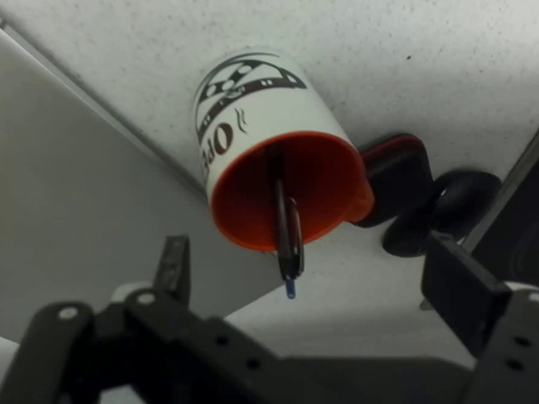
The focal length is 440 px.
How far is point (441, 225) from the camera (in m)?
0.38
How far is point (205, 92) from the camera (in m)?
0.27
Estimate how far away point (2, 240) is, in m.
0.33
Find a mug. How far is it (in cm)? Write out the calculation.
Pixel: (261, 109)
Endpoints: (201, 167), (341, 127)
Span in the image = √((341 - 201)² + (167 - 127)²) = 146 px
Actual span ≈ 7.5 cm
Distance = focal length × actual span / span in the image = 440 × 7.5 / 146 = 22.6 cm
